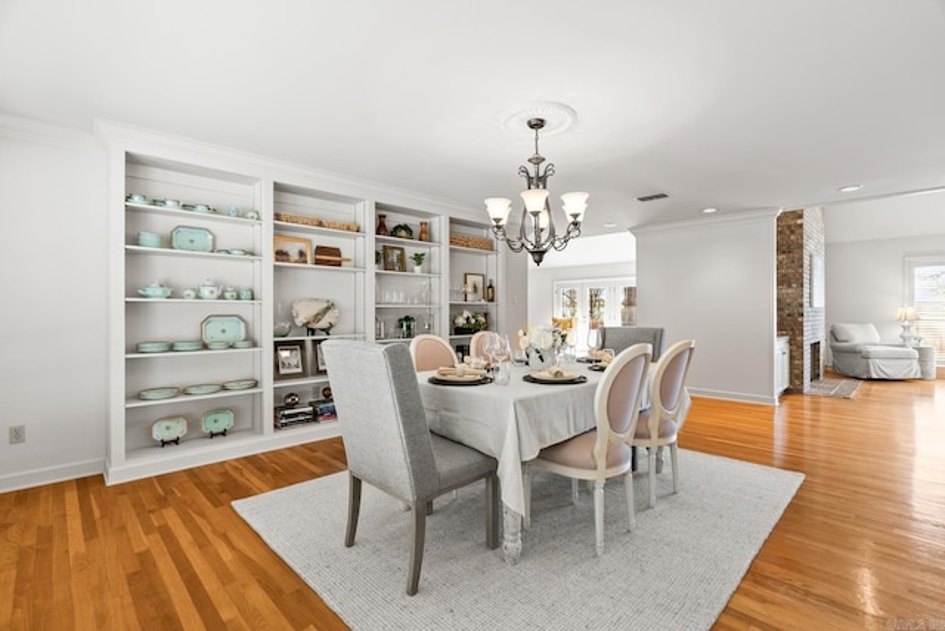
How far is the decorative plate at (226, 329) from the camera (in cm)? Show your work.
Endpoints: (200, 329), (247, 329)
Real span ≈ 36.7 cm
Span in pixels = 247 - 200 = 47 px
Focal length ≈ 460 px
Depth = focal length * real span / span in pixels = 460 * 36.7 / 47 = 359.2 cm
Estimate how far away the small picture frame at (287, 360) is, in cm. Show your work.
Endpoints: (289, 342), (289, 377)
Real span ≈ 30.4 cm
Span in pixels = 377 - 342 = 35 px
Depth = focal length * real span / span in pixels = 460 * 30.4 / 35 = 399.5 cm
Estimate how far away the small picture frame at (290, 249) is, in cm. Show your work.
Endpoints: (273, 249), (312, 249)
Real span ≈ 33.8 cm
Span in pixels = 312 - 273 = 39 px
Depth = focal length * real span / span in pixels = 460 * 33.8 / 39 = 398.7 cm
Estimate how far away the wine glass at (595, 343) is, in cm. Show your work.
Endpoints: (595, 328), (593, 358)
Real span ≈ 21.3 cm
Span in pixels = sqrt((595 - 593)^2 + (358 - 328)^2) = 30 px
Depth = focal length * real span / span in pixels = 460 * 21.3 / 30 = 326.6 cm
